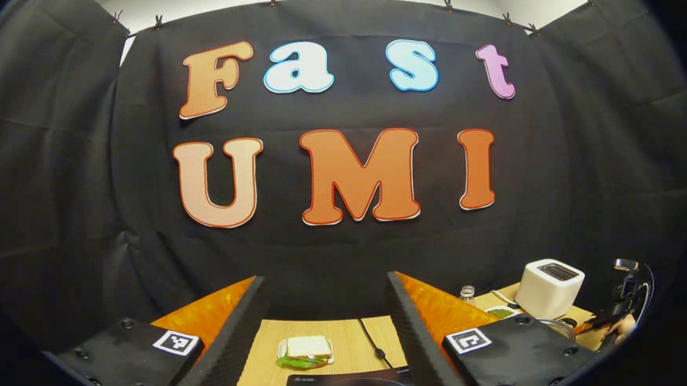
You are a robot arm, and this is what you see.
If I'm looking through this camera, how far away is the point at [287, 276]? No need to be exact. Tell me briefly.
In camera coordinates, the point at [287, 276] has a depth of 74 centimeters.
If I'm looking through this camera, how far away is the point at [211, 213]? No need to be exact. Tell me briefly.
In camera coordinates, the point at [211, 213] has a depth of 71 centimeters.
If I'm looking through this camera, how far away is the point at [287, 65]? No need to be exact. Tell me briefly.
In camera coordinates, the point at [287, 65] has a depth of 72 centimeters.
